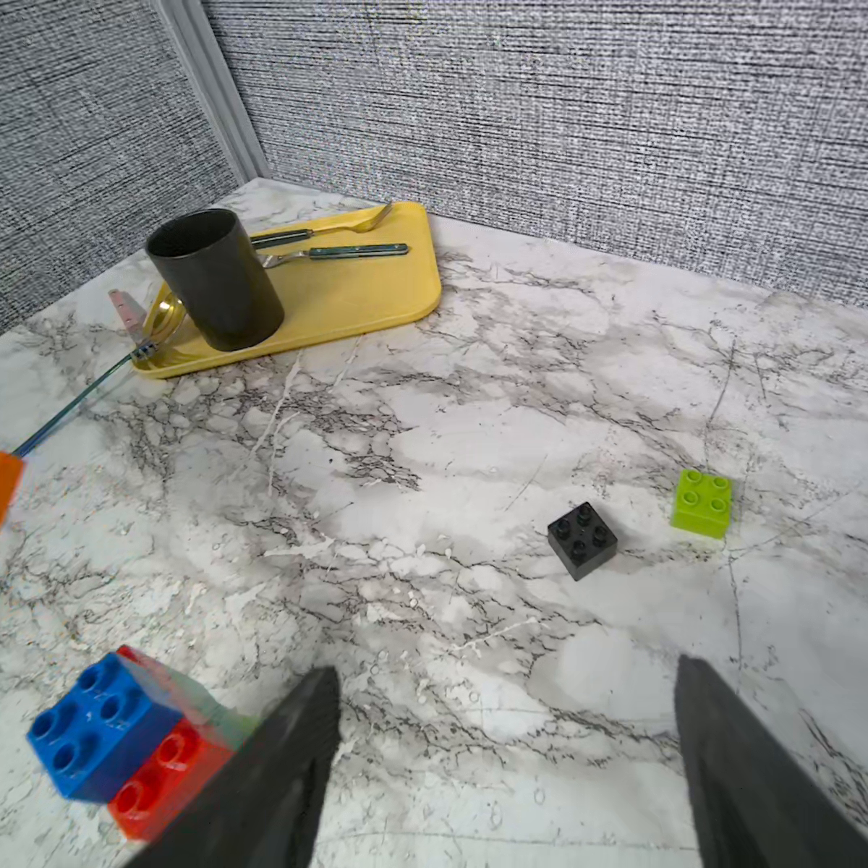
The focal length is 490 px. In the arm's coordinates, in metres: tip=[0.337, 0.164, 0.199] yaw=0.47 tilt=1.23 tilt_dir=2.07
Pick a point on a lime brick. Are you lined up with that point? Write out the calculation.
Lime brick: at (701, 492)
Spot straight below the gripper: (545, 827)
Error right in the picture ≈ 0.109 m
Error up in the picture ≈ 0.154 m
Picture right, in the arm's axes = (cos(yaw), sin(yaw)) = (cos(0.47), sin(0.47)) = (0.892, 0.453)
Picture up, in the arm's axes = (-sin(yaw), cos(yaw)) = (-0.453, 0.892)
Move = error right × picture right + error up × picture up = 0.109 × (0.892, 0.453) + 0.154 × (-0.453, 0.892) = (0.027, 0.187) m
Target = tip + move = (0.337, 0.164) + (0.027, 0.187) = (0.364, 0.351) m
Length of the move = √(0.027² + 0.187²) = 0.189 m
Lined up (within 0.02 m)? 0.189 ≥ 0.02, so no
